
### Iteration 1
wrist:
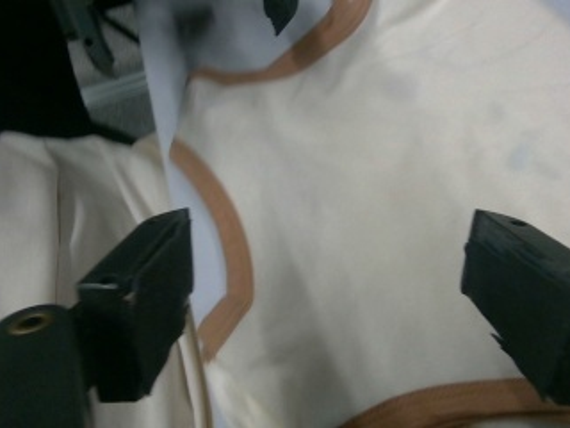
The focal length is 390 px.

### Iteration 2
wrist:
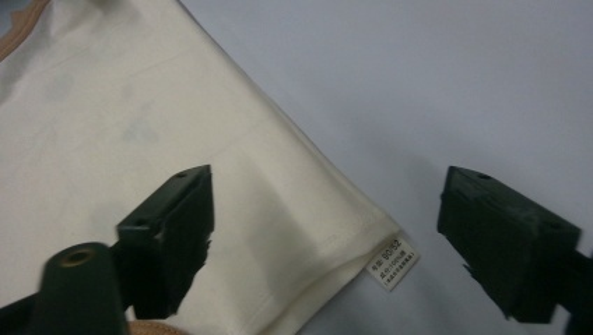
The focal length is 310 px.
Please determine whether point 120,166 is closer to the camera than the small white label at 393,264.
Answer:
no
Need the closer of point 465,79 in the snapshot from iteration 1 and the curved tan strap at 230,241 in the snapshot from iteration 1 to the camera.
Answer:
curved tan strap at 230,241 in the snapshot from iteration 1
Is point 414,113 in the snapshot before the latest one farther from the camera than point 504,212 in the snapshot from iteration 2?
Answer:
yes
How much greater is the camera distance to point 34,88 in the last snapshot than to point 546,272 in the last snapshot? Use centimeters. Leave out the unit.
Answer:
13.5
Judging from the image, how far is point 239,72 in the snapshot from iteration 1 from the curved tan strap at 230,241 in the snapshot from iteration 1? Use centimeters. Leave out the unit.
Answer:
12.1
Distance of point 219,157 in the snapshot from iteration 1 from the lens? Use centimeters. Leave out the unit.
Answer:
21.1
